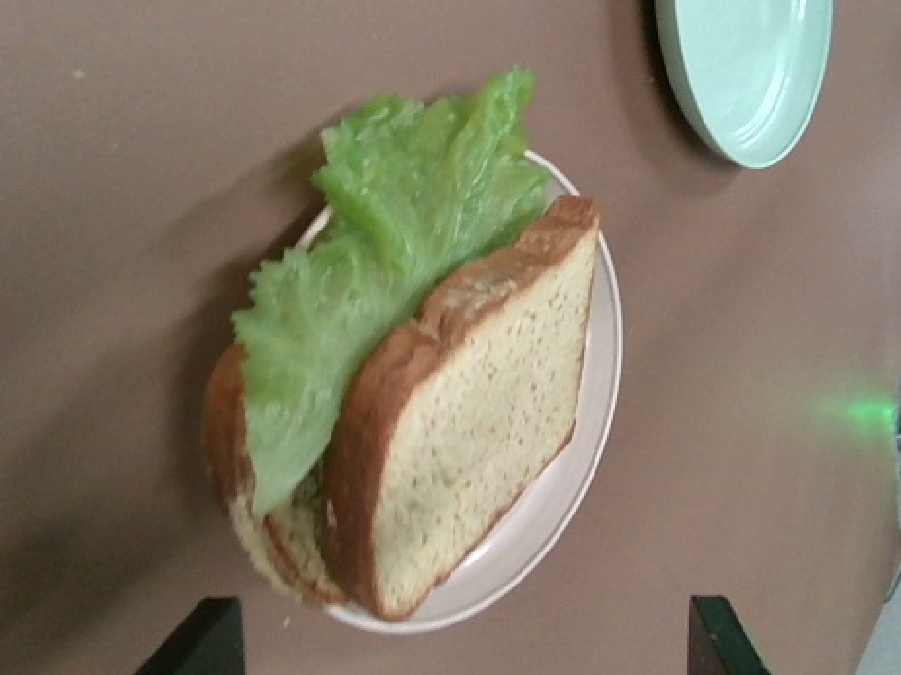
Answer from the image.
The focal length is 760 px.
The sandwich near (462, 419): how do the jaws need to move on all three axes to get there?
(A) left by 7 mm, then up by 25 mm, then forward by 85 mm
(B) left by 7 mm, then down by 25 mm, then forward by 85 mm
(A)

